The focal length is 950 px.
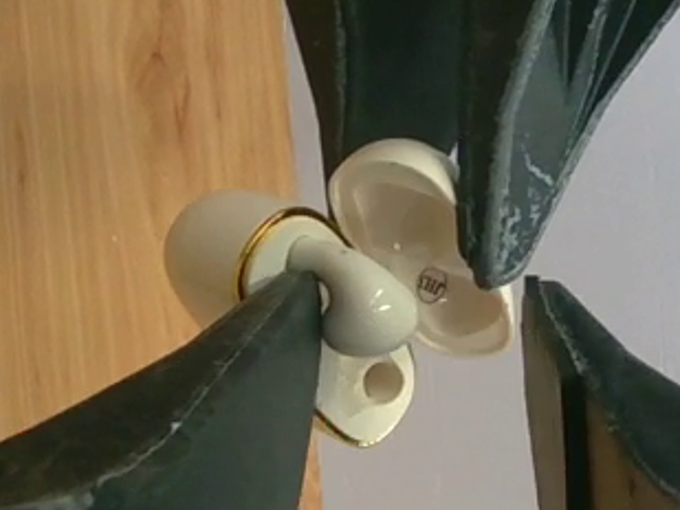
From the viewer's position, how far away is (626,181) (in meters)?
0.56

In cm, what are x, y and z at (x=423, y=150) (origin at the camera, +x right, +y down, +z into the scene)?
(1.4, -1.7, 15.2)

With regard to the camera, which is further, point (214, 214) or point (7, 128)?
point (7, 128)

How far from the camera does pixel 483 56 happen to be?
14.2 cm

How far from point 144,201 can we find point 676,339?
1.062 ft

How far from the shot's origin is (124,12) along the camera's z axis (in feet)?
1.55

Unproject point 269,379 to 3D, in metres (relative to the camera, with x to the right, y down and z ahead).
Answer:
(-0.008, 0.015, 0.121)

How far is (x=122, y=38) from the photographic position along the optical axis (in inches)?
18.58

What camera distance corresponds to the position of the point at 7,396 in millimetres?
397

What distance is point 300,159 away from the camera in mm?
645

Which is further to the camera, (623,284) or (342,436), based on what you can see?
(623,284)

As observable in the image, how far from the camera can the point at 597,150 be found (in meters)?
0.57

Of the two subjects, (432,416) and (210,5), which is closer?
(210,5)

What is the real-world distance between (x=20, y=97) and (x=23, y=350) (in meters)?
0.10

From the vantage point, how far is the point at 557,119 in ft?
0.52

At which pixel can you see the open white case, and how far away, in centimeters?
(410, 238), 15.8 centimeters

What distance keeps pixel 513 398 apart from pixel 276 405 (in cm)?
50.6

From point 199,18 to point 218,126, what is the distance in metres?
0.06
